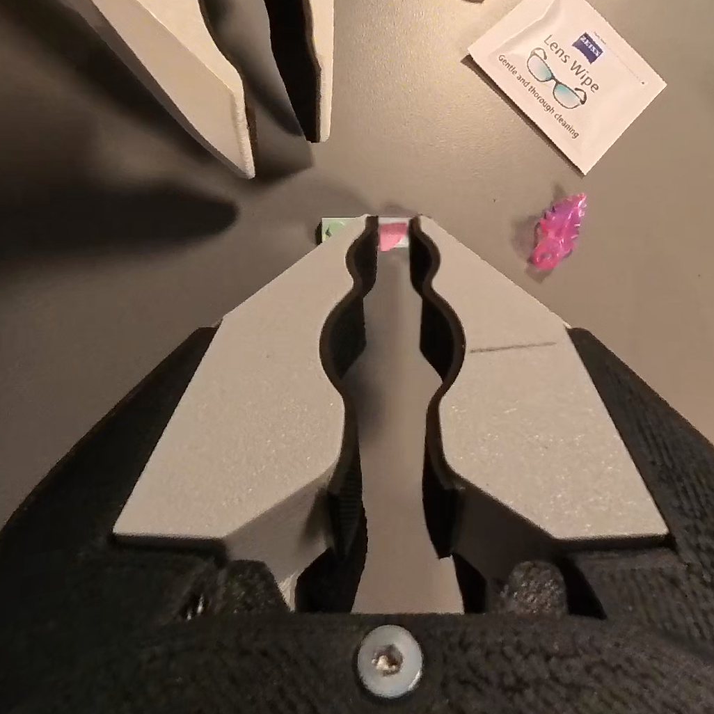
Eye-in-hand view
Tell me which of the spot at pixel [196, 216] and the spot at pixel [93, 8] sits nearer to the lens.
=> That would be the spot at pixel [93, 8].
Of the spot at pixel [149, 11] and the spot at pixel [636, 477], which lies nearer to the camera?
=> The spot at pixel [636, 477] is the nearer one.
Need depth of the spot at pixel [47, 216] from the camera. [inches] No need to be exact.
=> Somewhere near 6 inches.
